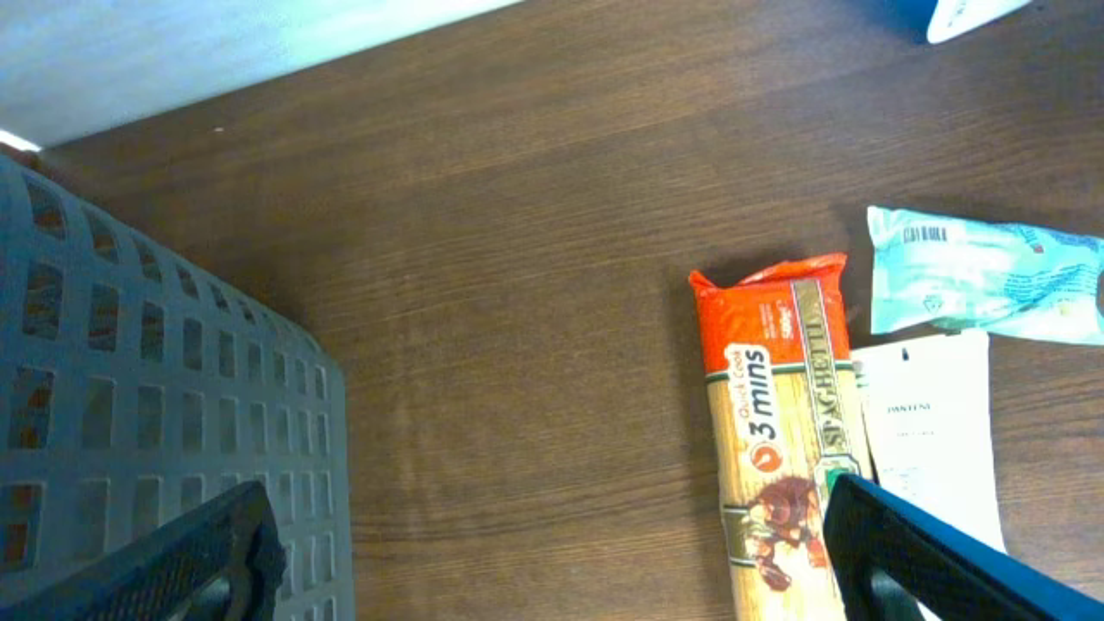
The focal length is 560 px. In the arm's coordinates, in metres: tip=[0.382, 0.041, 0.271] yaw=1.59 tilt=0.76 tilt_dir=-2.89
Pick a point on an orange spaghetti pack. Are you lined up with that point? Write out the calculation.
Orange spaghetti pack: pixel (780, 373)
Going straight down, the gripper lands at: (646, 483)
Offset right in the image ≈ 0.081 m
Offset up in the image ≈ 0.061 m
Image right, in the arm's axes = (cos(yaw), sin(yaw)) = (cos(1.59), sin(1.59)) = (-0.019, 1.000)
Image up, in the arm's axes = (-sin(yaw), cos(yaw)) = (-1.000, -0.019)
Move = offset right * image right + offset up * image up = 0.081 * (-0.019, 1.000) + 0.061 * (-1.000, -0.019) = (-0.063, 0.080) m
Goal = tip + move = (0.382, 0.041) + (-0.063, 0.080) = (0.319, 0.121) m
Length of the move = sqrt((-0.063)^2 + 0.080^2) = 0.102 m
Lined up (within 0.02 m)? 0.102 >= 0.02, so no
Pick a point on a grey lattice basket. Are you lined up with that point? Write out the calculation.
Grey lattice basket: pixel (175, 390)
Going straight down, the gripper lands at: (646, 483)
Offset right in the image ≈ -0.181 m
Offset up in the image ≈ 0.037 m
Image right, in the arm's axes = (cos(yaw), sin(yaw)) = (cos(1.59), sin(1.59)) = (-0.019, 1.000)
Image up, in the arm's axes = (-sin(yaw), cos(yaw)) = (-1.000, -0.019)
Move = offset right * image right + offset up * image up = -0.181 * (-0.019, 1.000) + 0.037 * (-1.000, -0.019) = (-0.034, -0.182) m
Goal = tip + move = (0.382, 0.041) + (-0.034, -0.182) = (0.348, -0.141) m
Length of the move = sqrt((-0.034)^2 + (-0.182)^2) = 0.185 m
Lined up (within 0.02 m)? 0.185 >= 0.02, so no
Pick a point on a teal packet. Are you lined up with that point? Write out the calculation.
Teal packet: pixel (1003, 278)
Going straight down, the gripper lands at: (646, 483)
Offset right in the image ≈ 0.208 m
Offset up in the image ≈ 0.113 m
Image right, in the arm's axes = (cos(yaw), sin(yaw)) = (cos(1.59), sin(1.59)) = (-0.019, 1.000)
Image up, in the arm's axes = (-sin(yaw), cos(yaw)) = (-1.000, -0.019)
Move = offset right * image right + offset up * image up = 0.208 * (-0.019, 1.000) + 0.113 * (-1.000, -0.019) = (-0.117, 0.206) m
Goal = tip + move = (0.382, 0.041) + (-0.117, 0.206) = (0.265, 0.247) m
Length of the move = sqrt((-0.117)^2 + 0.206^2) = 0.237 m
Lined up (within 0.02 m)? 0.237 >= 0.02, so no
